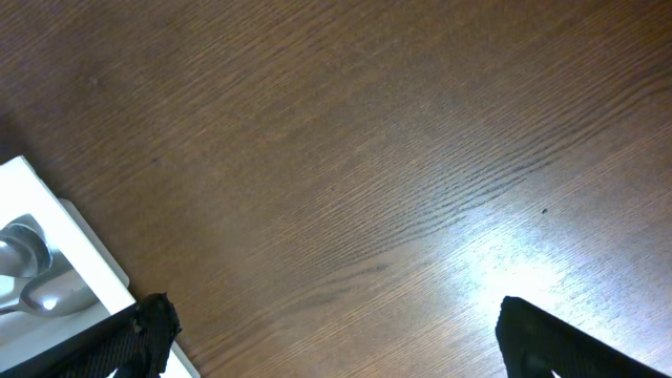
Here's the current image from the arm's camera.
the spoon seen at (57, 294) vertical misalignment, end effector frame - 4.1 inches down
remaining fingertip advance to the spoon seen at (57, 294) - 4.7 inches
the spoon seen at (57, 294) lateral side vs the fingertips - Left
